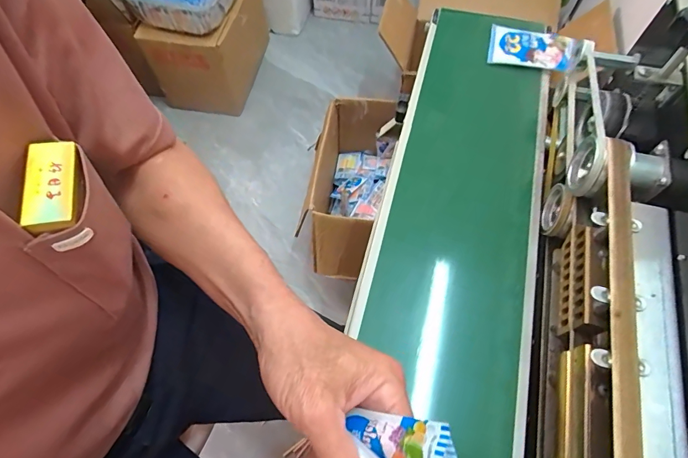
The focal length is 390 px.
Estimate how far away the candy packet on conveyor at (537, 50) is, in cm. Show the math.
Opposite edges: (489, 43), (573, 56)
Actual size ≈ 10.3 cm
Size in pixels = √((573 − 489)² + (56 − 43)²) = 85 px
Distance = focal length × actual size / size in pixels = 390 × 10.3 / 85 = 47.3 cm
